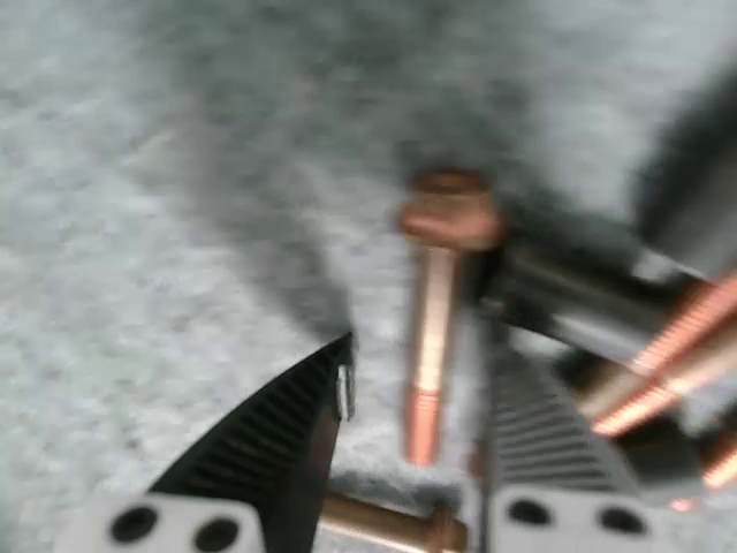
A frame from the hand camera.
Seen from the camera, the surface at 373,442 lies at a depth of 143 mm.
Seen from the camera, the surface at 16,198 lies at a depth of 117 mm.
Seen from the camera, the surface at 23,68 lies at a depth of 104 mm.
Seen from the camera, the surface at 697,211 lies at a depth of 99 mm.
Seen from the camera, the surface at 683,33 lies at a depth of 91 mm.
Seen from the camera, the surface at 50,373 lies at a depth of 140 mm.
